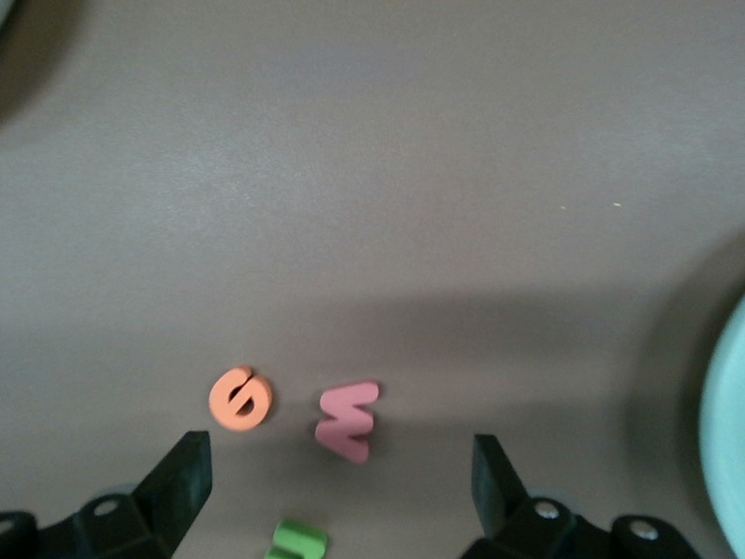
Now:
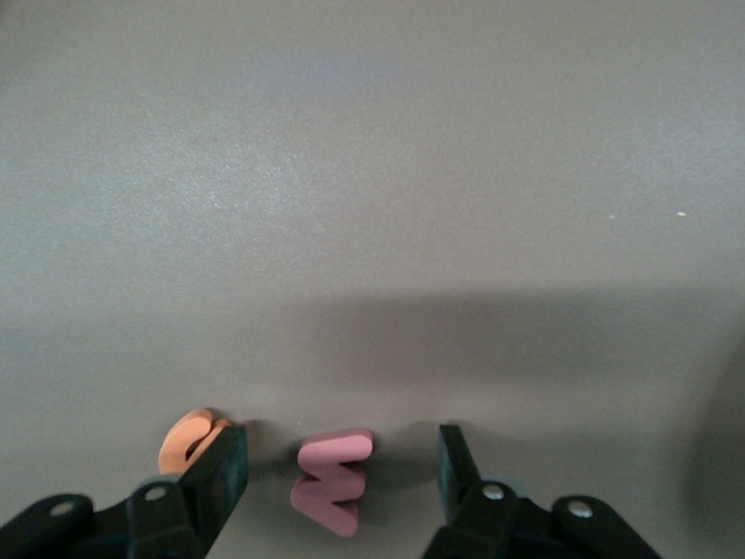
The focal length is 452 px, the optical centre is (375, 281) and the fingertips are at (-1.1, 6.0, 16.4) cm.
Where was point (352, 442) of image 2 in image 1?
[363, 388]
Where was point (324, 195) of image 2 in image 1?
[336, 194]
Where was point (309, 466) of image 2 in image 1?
[328, 409]
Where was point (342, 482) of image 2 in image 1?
[355, 421]
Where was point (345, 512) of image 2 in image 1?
[358, 444]
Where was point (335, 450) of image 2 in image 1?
[349, 395]
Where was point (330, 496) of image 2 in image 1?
[346, 432]
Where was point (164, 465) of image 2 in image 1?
[213, 404]
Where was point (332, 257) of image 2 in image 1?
[343, 244]
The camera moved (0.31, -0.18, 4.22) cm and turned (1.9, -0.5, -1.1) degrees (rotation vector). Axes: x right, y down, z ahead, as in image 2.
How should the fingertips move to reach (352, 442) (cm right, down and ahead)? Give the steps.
In image 1: (363, 388)
Lens distortion: small
Without the rotation = (363, 388) rotated by (-1.9, 0.5, 1.1) degrees = (365, 404)
Shift in y = 404 - 442 = -38 px
Pixels from centre = 404 - 281 = 123 px
Depth = (focal length * move down - pixels from centre * move ahead) / shift = (452 * (-0.18) - 123 * 4.22) / (-38) = (-81.36 - 519.06) / (-38) = -600.42 / (-38) = 15.8 cm
Right of the camera = (x - centre x) * depth / focal length = (352 - 375) * 15.8 / 452 = -0.8 cm
Down from the camera = (y - centre y) * depth / focal length = (442 - 281) * 15.8 / 452 = 5.6 cm
Offset = (right, down, depth) - fingertips = (-0.8, 5.6, 15.8) - (-1.1, 6.0, 16.4) = (0.3, -0.4, -0.6) cm
Between the fingers? yes
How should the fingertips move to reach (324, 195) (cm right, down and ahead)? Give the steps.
In image 1: (336, 194)
Lens distortion: small
Without the rotation = (336, 194) rotated by (-1.9, 0.5, 1.1) degrees = (342, 209)
Shift in x = 342 - 324 = 18 px
Pixels from centre = 342 - 375 = -33 px
Depth = (focal length * move right - pixels from centre * move ahead) / shift = (452 * 0.31 - (-33) * 4.22) / 18 = (140.12 - (-139.26)) / 18 = 279.38 / 18 = 15.5 cm
Right of the camera = (x - centre x) * depth / focal length = (324 - 375) * 15.5 / 452 = -1.7 cm
Down from the camera = (y - centre y) * depth / focal length = (195 - 281) * 15.5 / 452 = -2.9 cm
Offset = (right, down, depth) - fingertips = (-1.7, -2.9, 15.5) - (-1.1, 6.0, 16.4) = (-0.6, -8.9, -0.9) cm
Between the fingers? no
